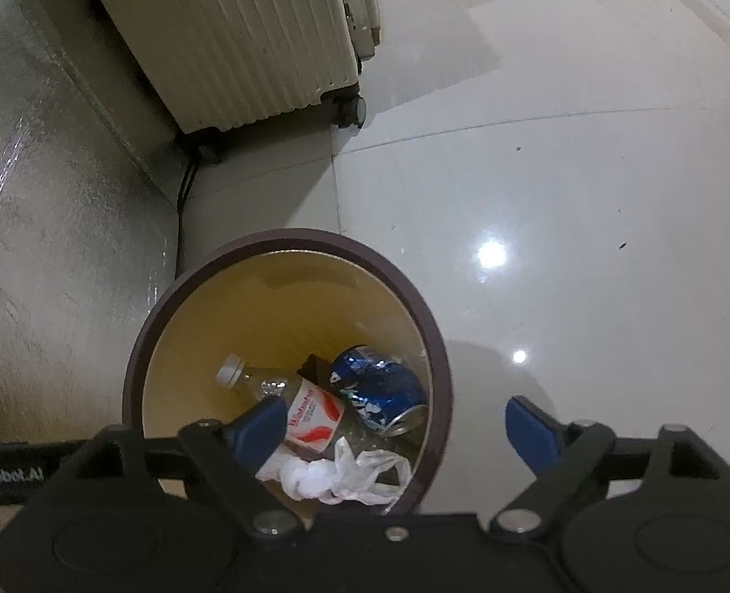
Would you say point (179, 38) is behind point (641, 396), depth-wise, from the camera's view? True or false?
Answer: True.
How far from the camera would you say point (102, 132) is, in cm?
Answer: 47.1
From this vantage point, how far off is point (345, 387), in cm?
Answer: 40.0
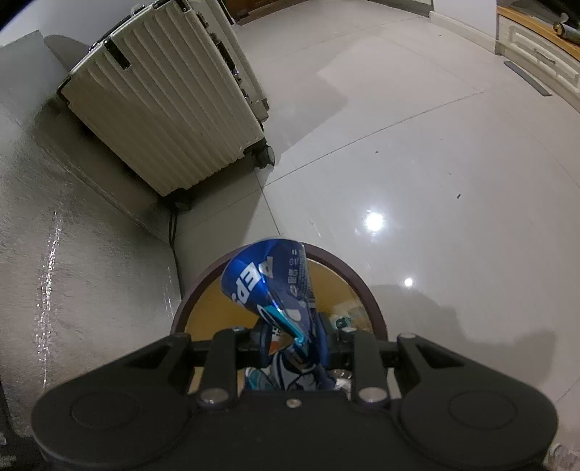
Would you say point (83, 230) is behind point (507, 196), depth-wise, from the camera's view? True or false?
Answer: False.
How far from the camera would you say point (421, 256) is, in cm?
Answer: 49.9
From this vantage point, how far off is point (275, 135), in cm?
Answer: 79.0
